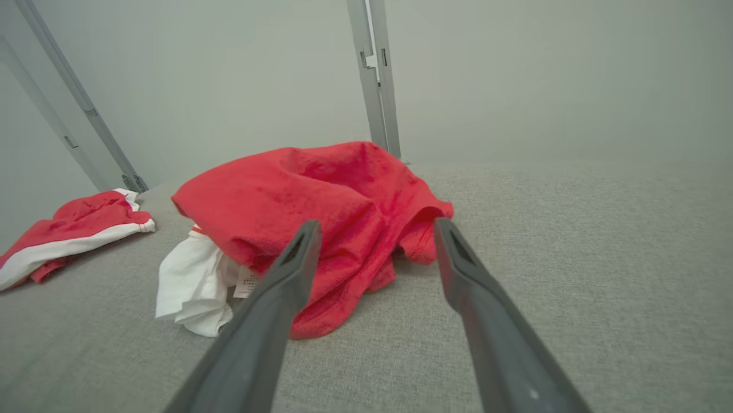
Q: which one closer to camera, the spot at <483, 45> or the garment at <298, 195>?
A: the garment at <298, 195>
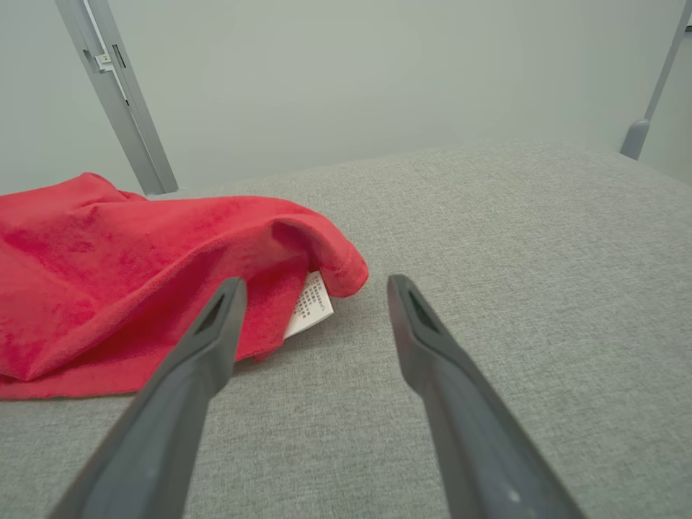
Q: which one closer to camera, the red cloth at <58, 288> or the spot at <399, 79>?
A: the red cloth at <58, 288>
